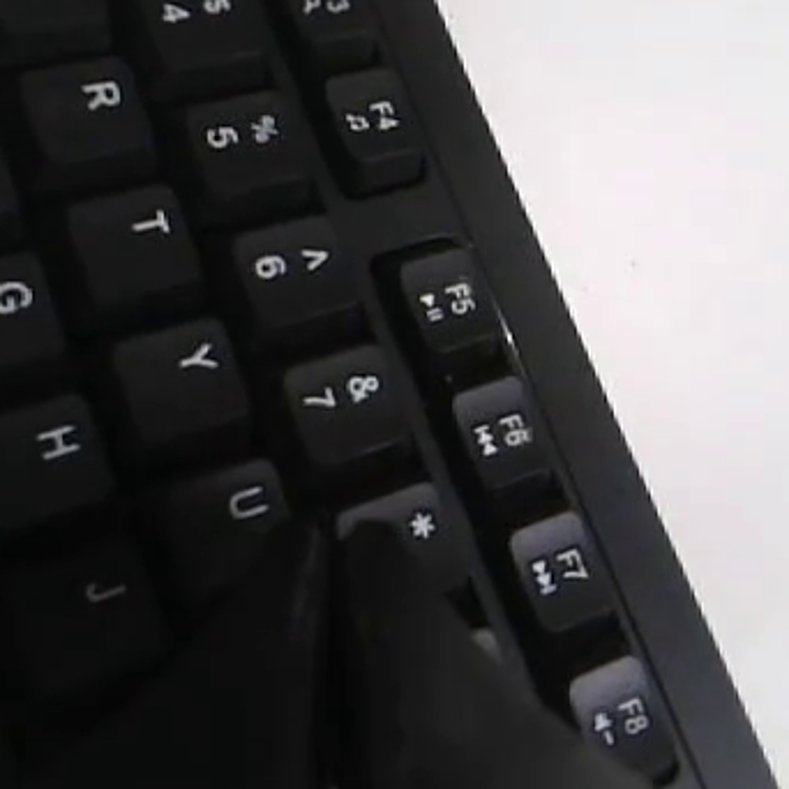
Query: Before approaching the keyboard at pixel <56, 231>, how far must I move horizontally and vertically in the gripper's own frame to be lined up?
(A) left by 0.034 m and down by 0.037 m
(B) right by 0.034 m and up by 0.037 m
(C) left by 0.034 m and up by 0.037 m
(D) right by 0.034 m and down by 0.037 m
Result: C
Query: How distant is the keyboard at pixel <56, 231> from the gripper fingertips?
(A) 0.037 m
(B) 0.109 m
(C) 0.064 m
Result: C
